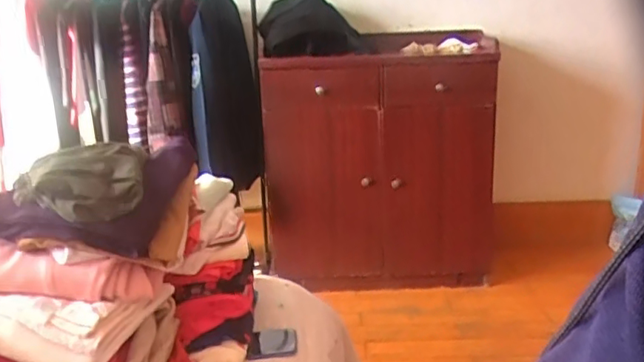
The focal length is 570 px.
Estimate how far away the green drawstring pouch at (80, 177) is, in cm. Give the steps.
Edges: (12, 188), (142, 179)
Actual span ≈ 17.2 cm
Apparent span = √((142 − 12)² + (188 − 179)²) = 130 px
Distance from the camera = focal length × actual span / apparent span = 570 × 17.2 / 130 = 75.4 cm
